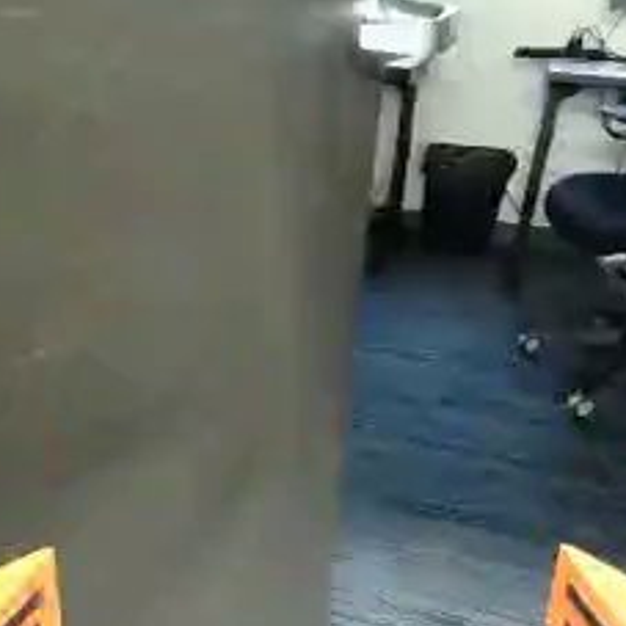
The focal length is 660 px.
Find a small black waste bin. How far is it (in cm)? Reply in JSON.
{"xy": [464, 175], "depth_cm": 264.1}
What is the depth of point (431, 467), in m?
1.640
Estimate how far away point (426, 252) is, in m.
2.823
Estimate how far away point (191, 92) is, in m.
0.276
